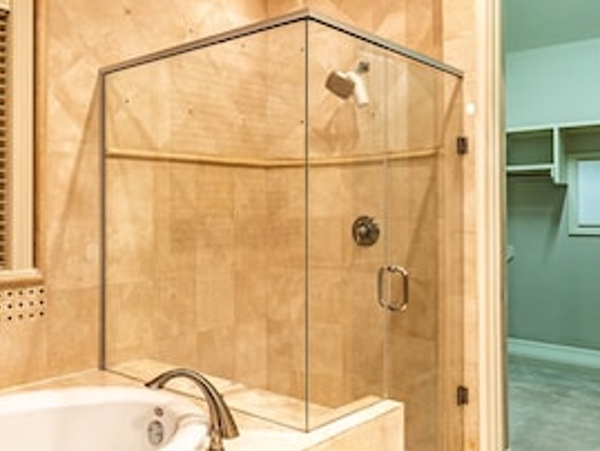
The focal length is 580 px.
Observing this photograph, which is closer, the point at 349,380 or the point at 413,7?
the point at 349,380

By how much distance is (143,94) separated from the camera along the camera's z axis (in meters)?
2.45

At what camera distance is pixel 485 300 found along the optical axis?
105 inches

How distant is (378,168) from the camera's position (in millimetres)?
2533

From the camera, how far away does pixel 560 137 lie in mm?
4812

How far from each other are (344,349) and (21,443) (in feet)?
4.05

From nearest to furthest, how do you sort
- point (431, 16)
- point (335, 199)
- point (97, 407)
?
point (97, 407) < point (335, 199) < point (431, 16)

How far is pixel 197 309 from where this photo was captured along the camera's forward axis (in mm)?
2699

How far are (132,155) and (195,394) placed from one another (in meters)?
1.06

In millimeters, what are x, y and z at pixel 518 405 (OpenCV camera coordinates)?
(1274, 1088, 3930)

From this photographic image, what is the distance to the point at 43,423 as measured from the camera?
192 centimetres

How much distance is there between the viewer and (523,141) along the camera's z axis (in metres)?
5.02

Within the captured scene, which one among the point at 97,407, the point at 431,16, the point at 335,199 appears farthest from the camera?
the point at 431,16

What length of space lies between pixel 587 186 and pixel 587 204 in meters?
0.13

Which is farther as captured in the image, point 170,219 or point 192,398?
point 170,219

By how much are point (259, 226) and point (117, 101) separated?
0.85 meters

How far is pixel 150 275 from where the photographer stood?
8.38 ft

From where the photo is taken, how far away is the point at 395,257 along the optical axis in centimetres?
258

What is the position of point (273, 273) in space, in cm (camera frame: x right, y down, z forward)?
(-14, 21, 259)

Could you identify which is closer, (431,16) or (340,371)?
(340,371)

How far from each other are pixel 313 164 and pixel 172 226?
2.57ft

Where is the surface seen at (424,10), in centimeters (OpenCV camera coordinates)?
(55, -101, 284)

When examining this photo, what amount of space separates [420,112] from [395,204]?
417 millimetres
